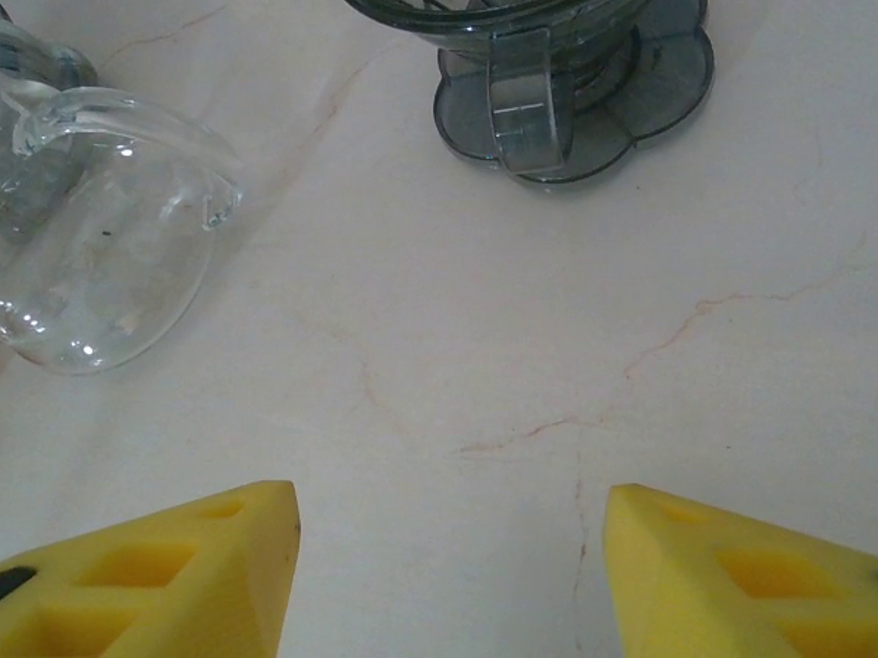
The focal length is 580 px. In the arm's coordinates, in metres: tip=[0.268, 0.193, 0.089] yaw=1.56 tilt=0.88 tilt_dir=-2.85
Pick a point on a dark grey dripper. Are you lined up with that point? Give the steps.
Dark grey dripper: at (564, 55)
Spot straight below the gripper: (542, 517)
Offset right in the picture ≈ 0.021 m
Offset up in the picture ≈ 0.111 m
Picture right, in the arm's axes = (cos(yaw), sin(yaw)) = (cos(1.56), sin(1.56)) = (0.011, 1.000)
Picture up, in the arm's axes = (-sin(yaw), cos(yaw)) = (-1.000, 0.011)
Move = offset right * picture right + offset up * picture up = 0.021 * (0.011, 1.000) + 0.111 * (-1.000, 0.011) = (-0.111, 0.022) m
Target = tip + move = (0.268, 0.193) + (-0.111, 0.022) = (0.157, 0.215) m
Length of the move = sqrt((-0.111)^2 + 0.022^2) = 0.113 m
Lined up (within 0.02 m)? 0.113 >= 0.02, so no
